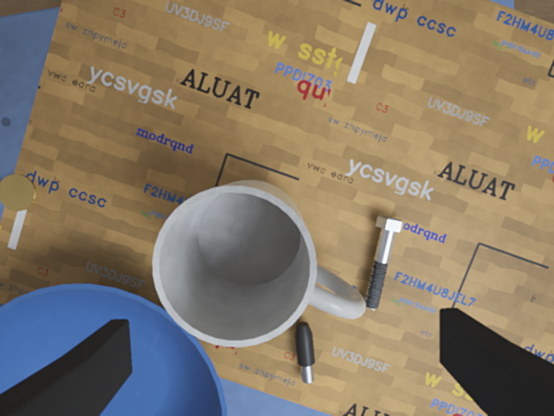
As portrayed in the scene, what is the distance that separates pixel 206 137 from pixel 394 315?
17.4 cm

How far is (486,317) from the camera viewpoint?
262 millimetres

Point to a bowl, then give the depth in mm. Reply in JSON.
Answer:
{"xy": [154, 347], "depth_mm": 262}

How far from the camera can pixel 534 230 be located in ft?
0.840

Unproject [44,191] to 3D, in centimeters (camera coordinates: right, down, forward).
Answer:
(-15.5, -1.1, 25.6)

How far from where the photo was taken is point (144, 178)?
0.836 feet

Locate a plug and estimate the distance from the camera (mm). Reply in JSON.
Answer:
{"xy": [305, 351], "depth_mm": 253}

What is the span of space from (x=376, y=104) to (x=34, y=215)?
23.9 cm

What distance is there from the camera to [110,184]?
25.5 centimetres

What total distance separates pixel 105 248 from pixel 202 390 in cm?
11.4

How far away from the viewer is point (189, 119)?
0.251 m

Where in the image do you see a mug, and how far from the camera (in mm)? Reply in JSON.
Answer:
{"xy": [243, 266], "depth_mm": 256}

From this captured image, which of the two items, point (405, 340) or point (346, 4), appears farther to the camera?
point (405, 340)

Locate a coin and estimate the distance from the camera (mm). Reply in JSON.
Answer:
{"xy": [17, 192], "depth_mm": 254}

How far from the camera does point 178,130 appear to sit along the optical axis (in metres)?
0.251

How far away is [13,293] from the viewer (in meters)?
0.263

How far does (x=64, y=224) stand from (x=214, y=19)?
0.167 metres

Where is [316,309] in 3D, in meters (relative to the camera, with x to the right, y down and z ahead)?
(0.027, 0.070, 0.263)

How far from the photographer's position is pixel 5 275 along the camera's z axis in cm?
26.2

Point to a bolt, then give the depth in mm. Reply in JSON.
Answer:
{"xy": [382, 258], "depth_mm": 246}
